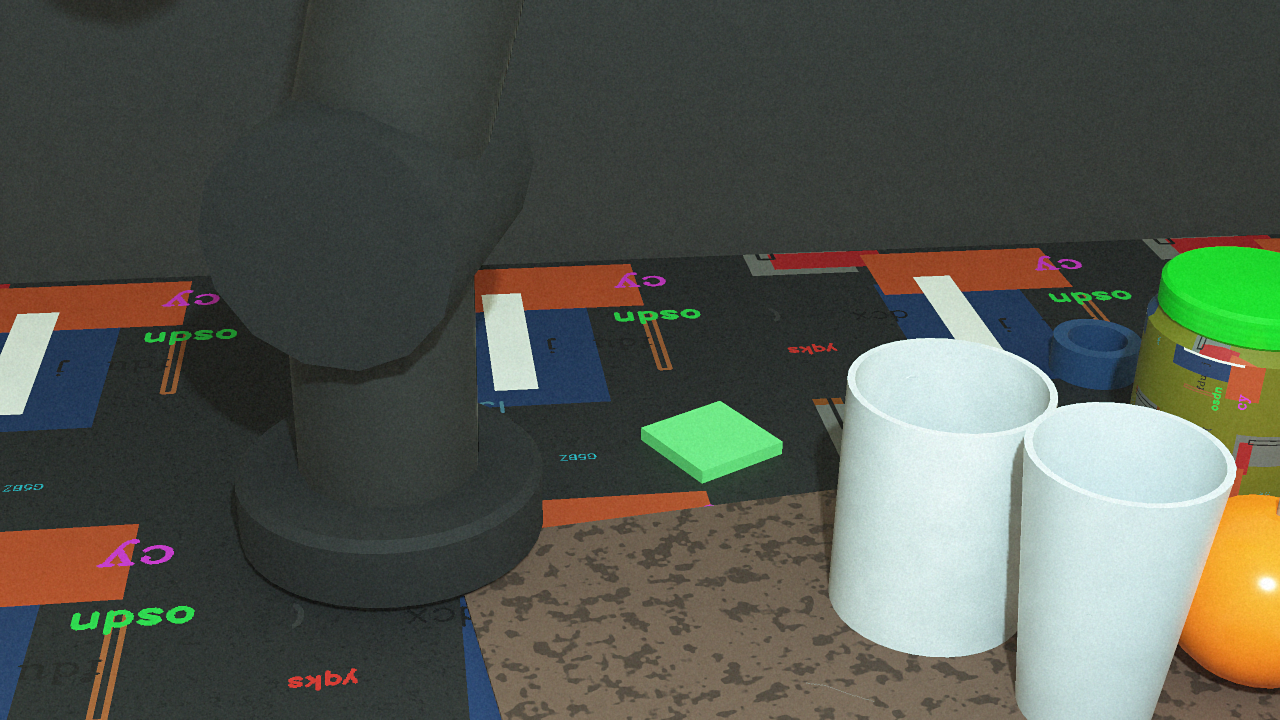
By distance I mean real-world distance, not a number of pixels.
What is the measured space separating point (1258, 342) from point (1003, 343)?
0.830 ft

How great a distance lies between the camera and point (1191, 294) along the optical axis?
704mm

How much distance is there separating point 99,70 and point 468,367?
48.7 cm

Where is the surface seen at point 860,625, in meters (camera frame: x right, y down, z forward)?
(0.091, 0.110, 0.691)

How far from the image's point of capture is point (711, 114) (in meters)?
1.136

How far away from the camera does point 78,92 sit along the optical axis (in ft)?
3.502

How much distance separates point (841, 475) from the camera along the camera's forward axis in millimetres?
684

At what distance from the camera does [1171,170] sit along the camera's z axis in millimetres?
1206

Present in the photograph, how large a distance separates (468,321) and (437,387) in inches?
1.20

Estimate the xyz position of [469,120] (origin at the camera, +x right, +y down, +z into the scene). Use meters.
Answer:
(-0.065, -0.091, 0.637)

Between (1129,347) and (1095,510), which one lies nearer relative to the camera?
(1095,510)

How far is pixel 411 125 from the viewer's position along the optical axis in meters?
0.625

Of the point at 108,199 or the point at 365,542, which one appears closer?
the point at 365,542

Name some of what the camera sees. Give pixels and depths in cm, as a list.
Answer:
- mug (933,494): 64.5 cm
- cup (1111,555): 58.4 cm

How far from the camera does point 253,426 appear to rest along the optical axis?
2.744ft

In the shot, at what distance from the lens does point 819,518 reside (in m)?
0.770

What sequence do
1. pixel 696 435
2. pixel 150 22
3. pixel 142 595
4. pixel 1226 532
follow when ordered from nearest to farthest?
pixel 1226 532 → pixel 142 595 → pixel 696 435 → pixel 150 22

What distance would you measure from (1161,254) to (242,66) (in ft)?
1.958
